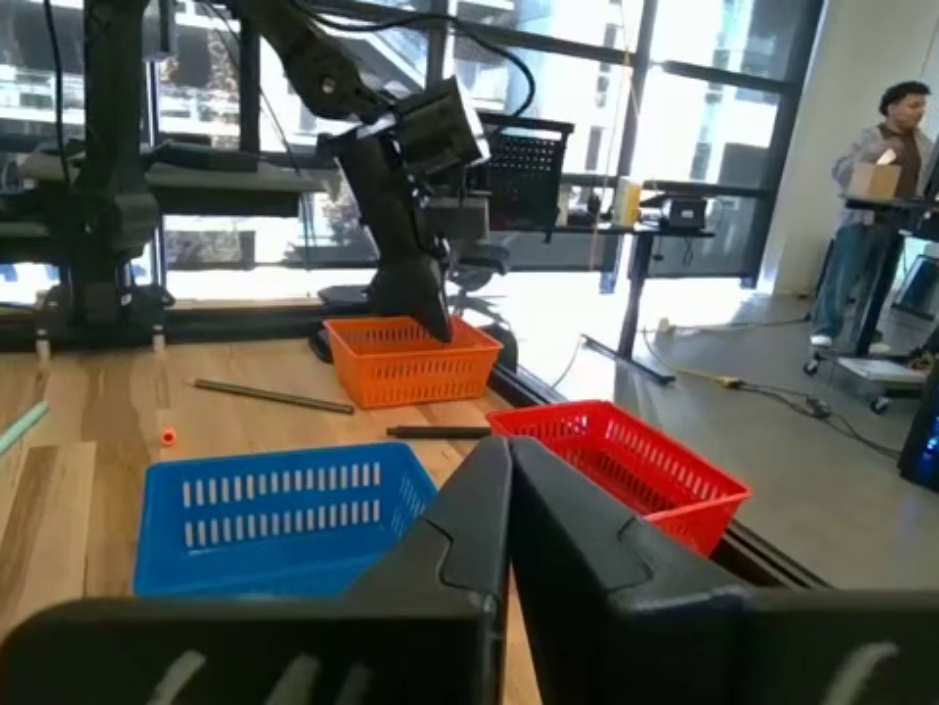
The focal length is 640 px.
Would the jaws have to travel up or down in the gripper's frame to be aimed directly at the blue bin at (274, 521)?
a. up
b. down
b
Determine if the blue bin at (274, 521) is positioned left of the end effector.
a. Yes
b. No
a
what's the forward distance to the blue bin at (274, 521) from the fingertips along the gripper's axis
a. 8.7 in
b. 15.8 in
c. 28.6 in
a
